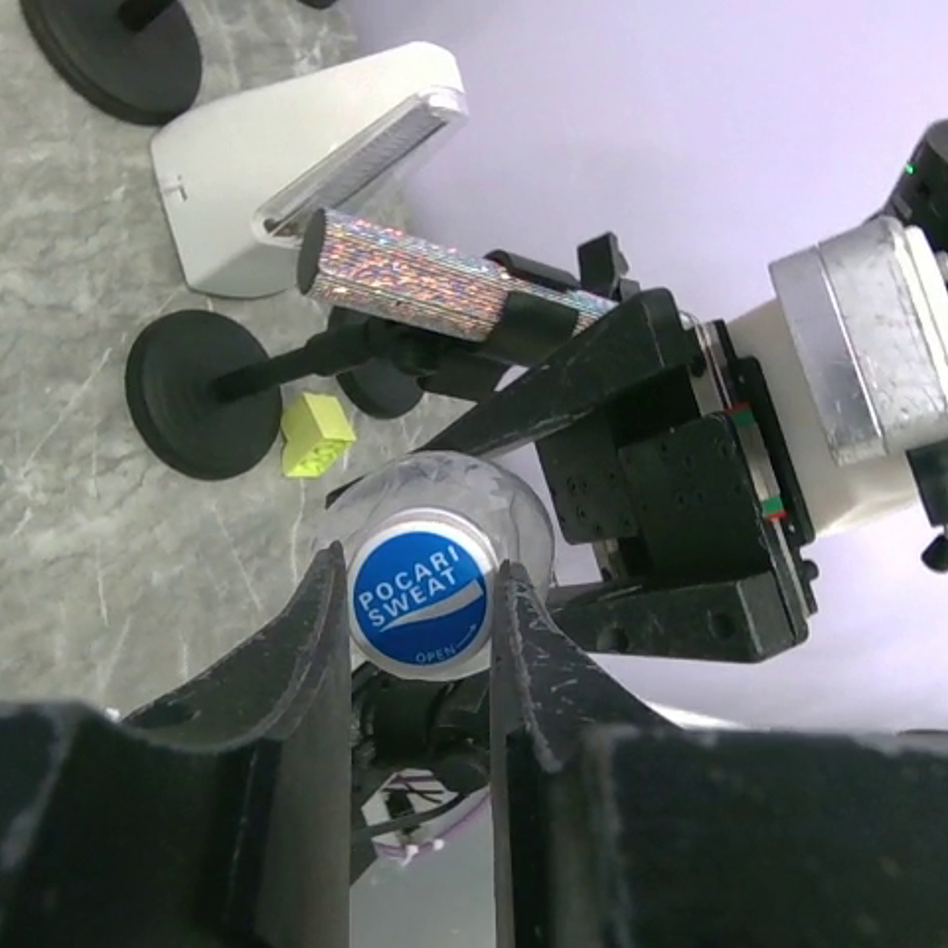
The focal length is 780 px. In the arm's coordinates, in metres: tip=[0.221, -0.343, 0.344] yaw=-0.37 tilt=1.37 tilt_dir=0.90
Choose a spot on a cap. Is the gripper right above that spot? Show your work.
Cap: pixel (421, 593)
Going straight down, the gripper lands at: (436, 570)
Gap right in the picture ≈ -0.023 m
Gap up in the picture ≈ -0.009 m
Picture right, in the arm's axes = (cos(yaw), sin(yaw)) = (cos(-0.37), sin(-0.37)) = (0.932, -0.362)
Picture up, in the arm's axes = (-sin(yaw), cos(yaw)) = (0.362, 0.932)
Move = gap right · picture right + gap up · picture up = -0.023 · (0.932, -0.362) + (-0.009) · (0.362, 0.932) = (-0.025, 0.000) m
New position = tip + move = (0.221, -0.343) + (-0.025, 0.000) = (0.196, -0.343) m
Distance to move = √((-0.025)² + 0.000²) = 0.025 m
Lined up (within 0.02 m)? 0.025 ≥ 0.02, so no
